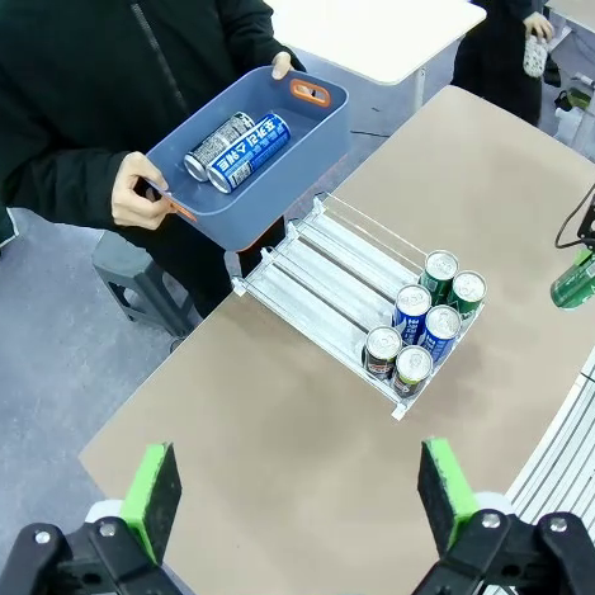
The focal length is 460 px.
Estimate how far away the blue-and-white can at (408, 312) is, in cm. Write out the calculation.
Real size: about 4.6 cm
Opposite edges: (394, 308), (424, 318)
Size in pixels = sqrt((424 - 394)^2 + (318 - 308)^2) = 32 px
Depth = focal length * real size / size in pixels = 460 * 4.6 / 32 = 66.1 cm
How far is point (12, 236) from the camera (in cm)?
210.1
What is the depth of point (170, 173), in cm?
65.3
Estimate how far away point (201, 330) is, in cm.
81.8
